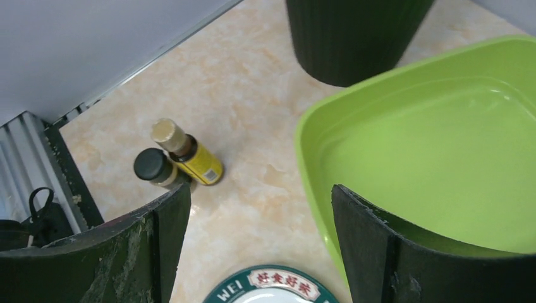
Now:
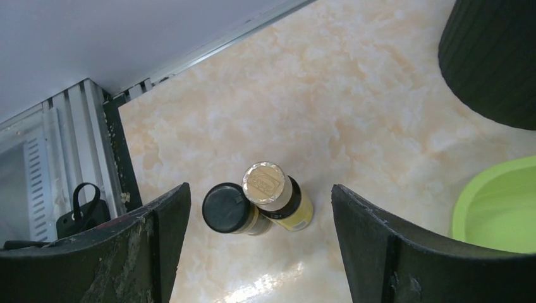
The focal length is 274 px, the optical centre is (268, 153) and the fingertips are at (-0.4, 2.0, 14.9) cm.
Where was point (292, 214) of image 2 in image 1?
[193, 158]
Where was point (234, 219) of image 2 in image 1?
[154, 168]
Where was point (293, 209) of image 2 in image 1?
[194, 153]
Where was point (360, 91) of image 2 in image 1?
[246, 82]
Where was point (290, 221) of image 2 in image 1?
[196, 166]
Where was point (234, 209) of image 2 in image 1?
[154, 162]
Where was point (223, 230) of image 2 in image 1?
[147, 177]
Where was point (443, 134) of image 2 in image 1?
[303, 99]
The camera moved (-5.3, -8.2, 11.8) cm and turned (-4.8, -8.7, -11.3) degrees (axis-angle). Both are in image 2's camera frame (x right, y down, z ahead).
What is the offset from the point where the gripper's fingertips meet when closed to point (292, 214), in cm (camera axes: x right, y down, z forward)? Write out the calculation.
Same point in image 1: (193, 158)
Lens distortion: small
Corrected for the turn = (193, 158) rotated by (4.8, 8.7, 11.3) degrees = (239, 125)
Parallax in y = 125 - 214 = -89 px
Pixels from centre = 125 - 153 = -28 px
Depth = (focal length * move down - pixels from centre * move ahead) / parallax = (274 * (-8.2) - (-28) * 11.8) / (-89) = (-2246.8 - (-330.4)) / (-89) = -1916.4 / (-89) = 21.5 cm
Right of the camera = (x - centre x) * depth / focal length = (292 - 268) * 21.5 / 274 = 1.9 cm
Down from the camera = (y - centre y) * depth / focal length = (214 - 153) * 21.5 / 274 = 4.8 cm
From the fingertips = (right, down, depth) - fingertips = (1.9, 4.8, 21.5) - (-0.4, 2.0, 14.9) = (2.3, 2.8, 6.6) cm
Between the fingers? no
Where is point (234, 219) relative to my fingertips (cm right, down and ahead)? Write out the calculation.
Same point in image 1: (154, 168)
Lens distortion: small
Corrected for the turn = (154, 168) rotated by (4.8, 8.7, 11.3) degrees = (201, 127)
Parallax in y = 127 - 219 = -92 px
Pixels from centre = 127 - 153 = -26 px
Depth = (focal length * move down - pixels from centre * move ahead) / parallax = (274 * (-8.2) - (-26) * 11.8) / (-92) = (-2246.8 - (-306.8)) / (-92) = -1940 / (-92) = 21.1 cm
Right of the camera = (x - centre x) * depth / focal length = (234 - 268) * 21.1 / 274 = -2.6 cm
Down from the camera = (y - centre y) * depth / focal length = (219 - 153) * 21.1 / 274 = 5.1 cm
From the fingertips = (right, down, depth) - fingertips = (-2.6, 5.1, 21.1) - (-0.4, 2.0, 14.9) = (-2.2, 3.1, 6.2) cm
Between the fingers? no
